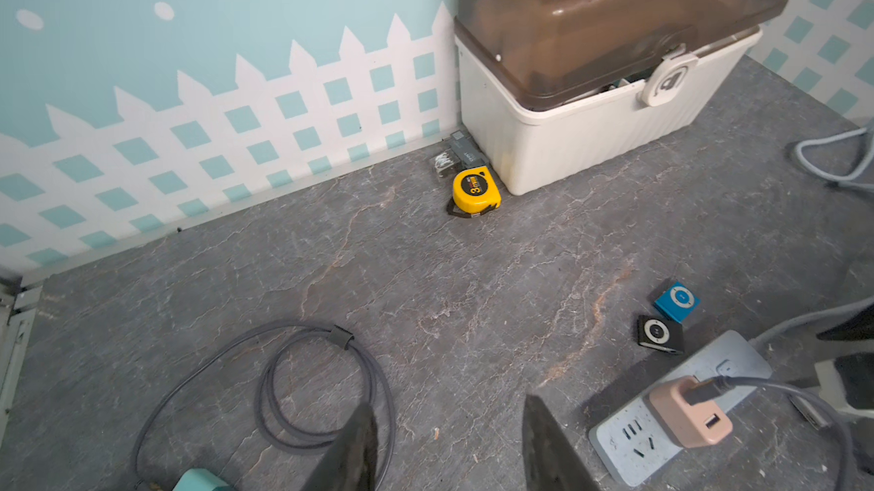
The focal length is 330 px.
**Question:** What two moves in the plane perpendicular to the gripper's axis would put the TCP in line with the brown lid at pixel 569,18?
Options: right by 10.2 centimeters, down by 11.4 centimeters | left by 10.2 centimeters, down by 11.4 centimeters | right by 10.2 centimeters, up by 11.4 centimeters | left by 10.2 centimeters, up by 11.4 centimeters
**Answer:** right by 10.2 centimeters, up by 11.4 centimeters

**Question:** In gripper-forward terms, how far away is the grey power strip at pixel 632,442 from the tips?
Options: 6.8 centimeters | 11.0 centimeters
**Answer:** 11.0 centimeters

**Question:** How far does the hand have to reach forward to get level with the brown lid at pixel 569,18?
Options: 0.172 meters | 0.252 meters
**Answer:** 0.252 meters

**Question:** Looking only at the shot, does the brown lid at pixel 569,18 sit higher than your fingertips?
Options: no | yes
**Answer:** yes

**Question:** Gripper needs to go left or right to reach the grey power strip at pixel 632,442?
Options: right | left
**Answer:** right

